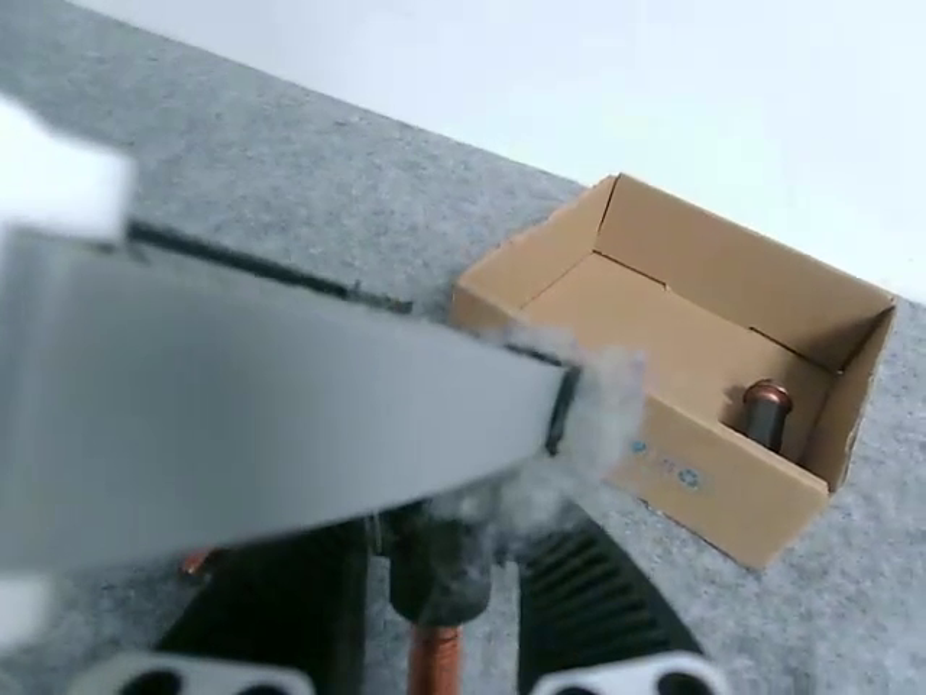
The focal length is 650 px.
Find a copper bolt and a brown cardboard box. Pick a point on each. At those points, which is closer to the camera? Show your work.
Copper bolt: at (436, 645), depth ≈ 11.4 cm
Brown cardboard box: at (634, 268), depth ≈ 37.9 cm
Depths: 11.4 < 37.9
Answer: copper bolt
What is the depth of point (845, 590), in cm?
23.7
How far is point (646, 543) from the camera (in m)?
0.24
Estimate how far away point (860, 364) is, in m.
0.30
